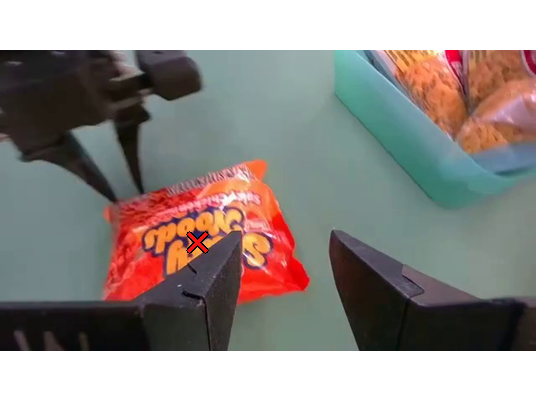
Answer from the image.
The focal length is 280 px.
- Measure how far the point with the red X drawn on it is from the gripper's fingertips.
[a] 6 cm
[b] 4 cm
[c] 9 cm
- c
